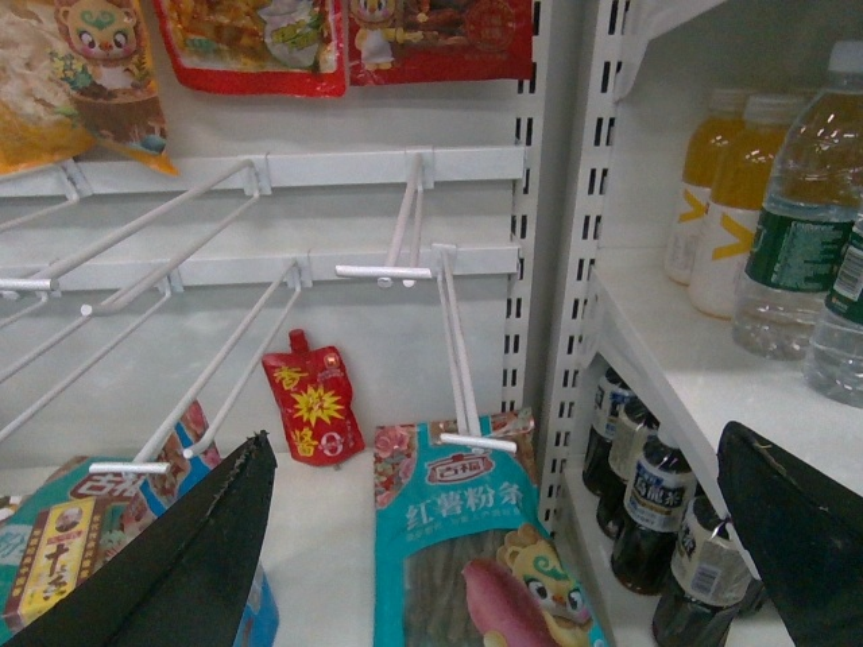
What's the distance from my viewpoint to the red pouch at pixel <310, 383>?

About 63.4 centimeters from the camera.

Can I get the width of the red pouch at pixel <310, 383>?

8.8 centimeters

